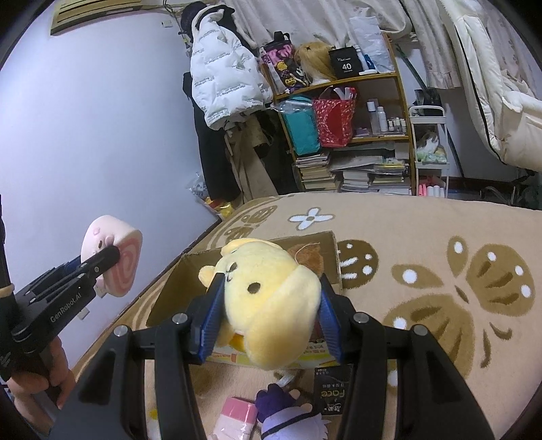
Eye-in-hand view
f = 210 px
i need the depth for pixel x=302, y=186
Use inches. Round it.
50 in

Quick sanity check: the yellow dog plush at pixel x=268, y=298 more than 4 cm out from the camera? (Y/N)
Y

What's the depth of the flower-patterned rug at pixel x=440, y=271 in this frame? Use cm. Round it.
25 cm

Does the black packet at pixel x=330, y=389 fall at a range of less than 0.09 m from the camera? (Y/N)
N

